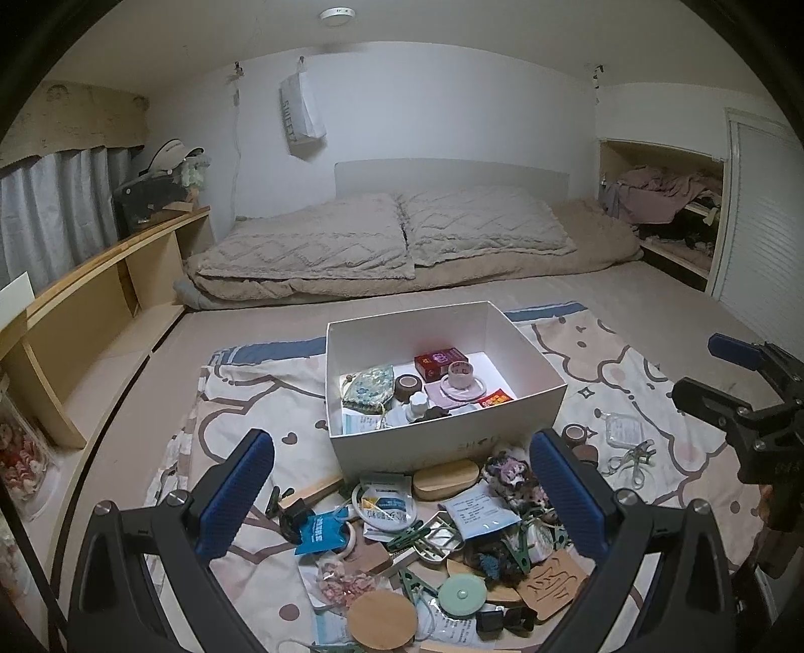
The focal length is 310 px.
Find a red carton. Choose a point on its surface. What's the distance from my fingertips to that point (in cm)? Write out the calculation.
Where the fingertips would meet: pixel (398, 424), depth ≈ 13.1 cm
Red carton: pixel (433, 363), depth ≈ 56.1 cm
Ahead = object depth - fingertip depth = 56.1 - 13.1 = 43.0 cm
Right of the fingertips ≈ 6.4 cm
Down from the fingertips ≈ 0.2 cm
Straight-line distance = √(ahead² + right² + down²) = √(43.0² + 6.4² + 0.2²) = 43.5 cm
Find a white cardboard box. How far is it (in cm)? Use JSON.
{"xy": [364, 343], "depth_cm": 56.7}
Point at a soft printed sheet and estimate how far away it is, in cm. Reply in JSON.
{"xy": [277, 398], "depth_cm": 52.8}
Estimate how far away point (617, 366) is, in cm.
54.2
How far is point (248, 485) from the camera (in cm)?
8.6
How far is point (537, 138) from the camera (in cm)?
114.8
